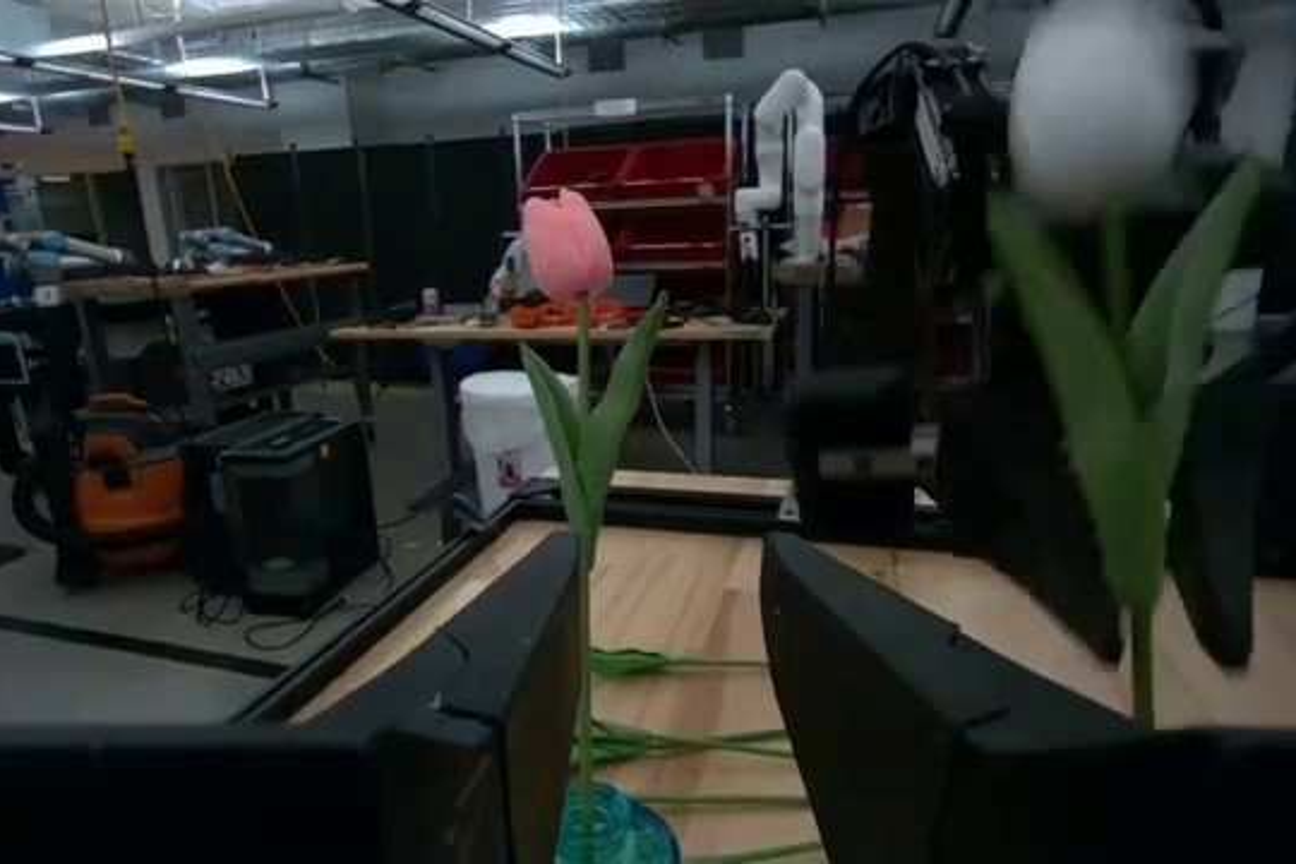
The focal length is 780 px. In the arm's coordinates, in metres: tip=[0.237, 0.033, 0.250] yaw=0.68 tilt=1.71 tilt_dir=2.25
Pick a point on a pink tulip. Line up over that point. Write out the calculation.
Pink tulip: at (570, 241)
Going straight down, the gripper lands: below the picture
Gap right in the picture ≈ -0.029 m
Gap up in the picture ≈ 0.207 m
Picture right, in the arm's axes = (cos(yaw), sin(yaw)) = (cos(0.68), sin(0.68)) = (0.778, 0.629)
Picture up, in the arm's axes = (-sin(yaw), cos(yaw)) = (-0.629, 0.778)
Move = gap right × picture right + gap up × picture up = -0.029 × (0.778, 0.629) + 0.207 × (-0.629, 0.778) = (-0.153, 0.143) m
New position = tip + move = (0.237, 0.033) + (-0.153, 0.143) = (0.084, 0.176) m
Length of the move = √((-0.153)² + 0.143²) = 0.209 m
Lined up to begin with (within 0.02 m)? 0.209 ≥ 0.02, so no
